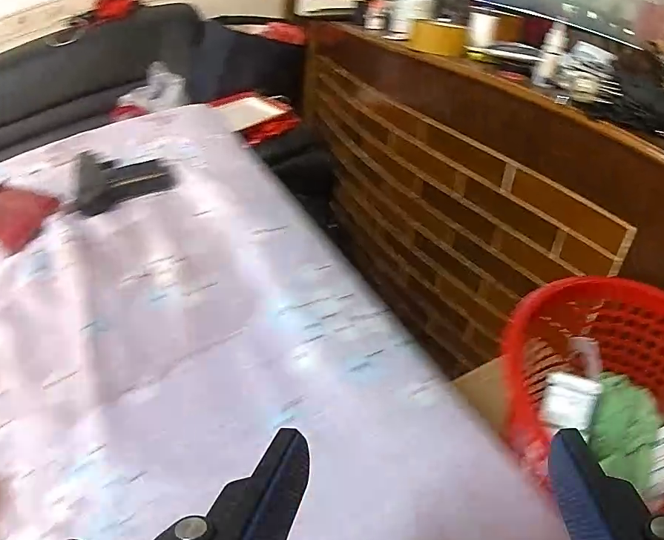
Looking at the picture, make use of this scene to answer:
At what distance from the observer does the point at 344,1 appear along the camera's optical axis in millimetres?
960

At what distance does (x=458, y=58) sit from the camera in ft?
2.185

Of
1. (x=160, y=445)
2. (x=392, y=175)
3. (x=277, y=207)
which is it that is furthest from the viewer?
(x=392, y=175)

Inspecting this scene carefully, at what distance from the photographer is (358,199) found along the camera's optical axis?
1.052 meters

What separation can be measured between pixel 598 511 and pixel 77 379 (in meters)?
0.300

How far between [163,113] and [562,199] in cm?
60.9

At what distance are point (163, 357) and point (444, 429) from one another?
0.605 ft

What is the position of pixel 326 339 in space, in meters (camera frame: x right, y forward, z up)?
(-0.004, 0.292, -0.044)

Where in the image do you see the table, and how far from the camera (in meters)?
[196, 344], 0.293 meters

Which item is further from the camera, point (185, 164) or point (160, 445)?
point (185, 164)

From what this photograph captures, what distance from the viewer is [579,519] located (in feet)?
0.249

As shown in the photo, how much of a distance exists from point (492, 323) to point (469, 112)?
368 millimetres

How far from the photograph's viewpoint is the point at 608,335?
30.8cm

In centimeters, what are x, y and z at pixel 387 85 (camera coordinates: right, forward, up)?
(9.3, 83.0, 35.8)

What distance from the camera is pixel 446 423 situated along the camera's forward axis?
0.795 ft

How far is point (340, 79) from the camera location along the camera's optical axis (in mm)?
1028

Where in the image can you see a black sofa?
[62, 84]

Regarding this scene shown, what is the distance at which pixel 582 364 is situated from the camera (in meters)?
0.291

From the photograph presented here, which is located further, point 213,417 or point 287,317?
point 287,317

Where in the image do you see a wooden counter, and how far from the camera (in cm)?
[507, 173], 63.3 cm

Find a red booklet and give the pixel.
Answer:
(14, 214)
